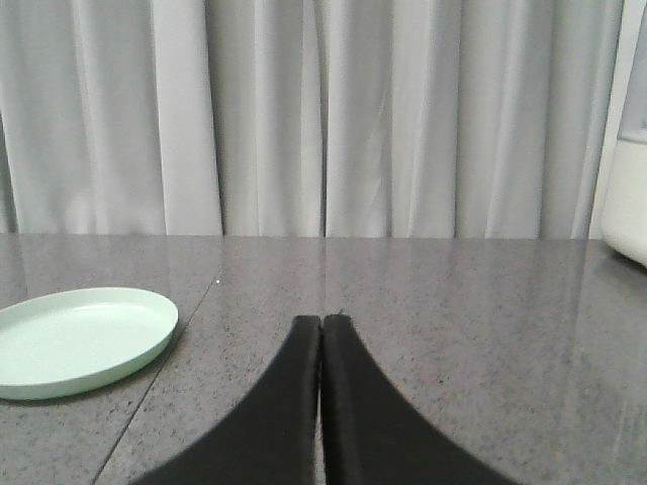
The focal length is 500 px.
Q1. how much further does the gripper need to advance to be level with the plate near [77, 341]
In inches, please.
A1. 11.3 in

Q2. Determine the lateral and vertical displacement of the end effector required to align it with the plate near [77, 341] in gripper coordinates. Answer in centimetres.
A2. left: 21.6 cm, down: 19.0 cm

